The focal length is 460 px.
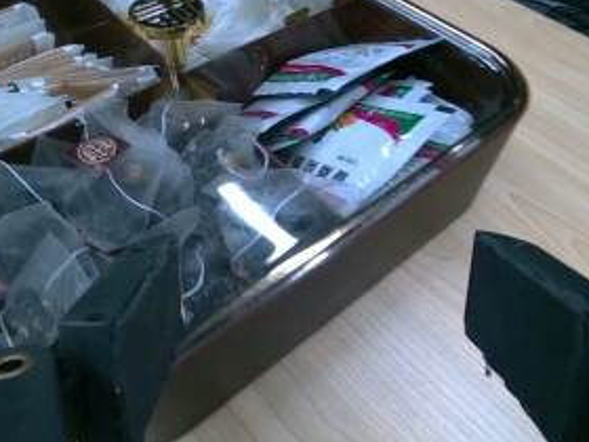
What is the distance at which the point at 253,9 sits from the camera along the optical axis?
26.6cm

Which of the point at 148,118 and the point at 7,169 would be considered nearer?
the point at 7,169

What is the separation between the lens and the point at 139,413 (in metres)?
0.07

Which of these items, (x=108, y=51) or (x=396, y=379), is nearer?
(x=396, y=379)

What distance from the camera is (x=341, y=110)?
0.730 feet

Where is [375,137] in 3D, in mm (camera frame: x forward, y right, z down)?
(208, 36, -37)

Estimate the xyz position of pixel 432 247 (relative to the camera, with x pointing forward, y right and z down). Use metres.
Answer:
(0.232, 0.069, 0.013)

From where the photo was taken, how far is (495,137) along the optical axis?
195 millimetres

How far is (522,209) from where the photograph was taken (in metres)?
0.25

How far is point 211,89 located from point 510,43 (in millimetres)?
243

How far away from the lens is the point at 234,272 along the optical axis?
16.4 centimetres

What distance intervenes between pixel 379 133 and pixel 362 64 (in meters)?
0.05

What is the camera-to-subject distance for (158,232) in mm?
162

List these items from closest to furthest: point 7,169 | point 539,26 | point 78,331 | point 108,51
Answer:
point 78,331 → point 7,169 → point 108,51 → point 539,26

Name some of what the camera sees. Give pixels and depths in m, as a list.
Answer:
- gold knob (167, 13): 0.195 m
- tray wall (346, 262): 0.166 m

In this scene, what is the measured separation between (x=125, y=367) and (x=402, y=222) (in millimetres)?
136

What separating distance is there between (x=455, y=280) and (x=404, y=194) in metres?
0.07

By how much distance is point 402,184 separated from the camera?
0.17 meters
